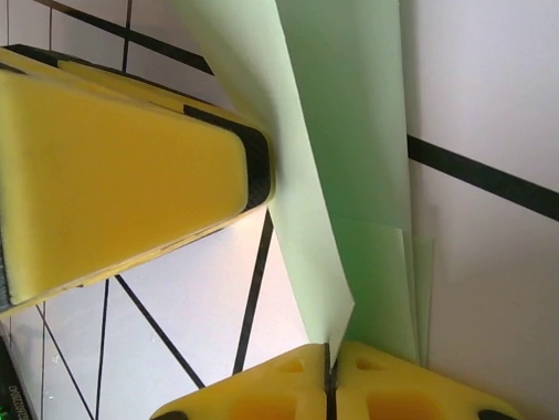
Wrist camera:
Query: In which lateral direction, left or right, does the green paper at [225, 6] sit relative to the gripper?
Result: With the gripper as reference, the green paper at [225, 6] sits to the left.
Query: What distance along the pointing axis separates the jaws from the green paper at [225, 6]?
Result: Ignoring sideways offset, the green paper at [225, 6] is ahead of the fingertips along the approach axis by 1.3 inches.
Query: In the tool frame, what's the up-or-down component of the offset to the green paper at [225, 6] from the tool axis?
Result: Relative to where the jaws point in the wrist view, the green paper at [225, 6] is 2.7 inches up.
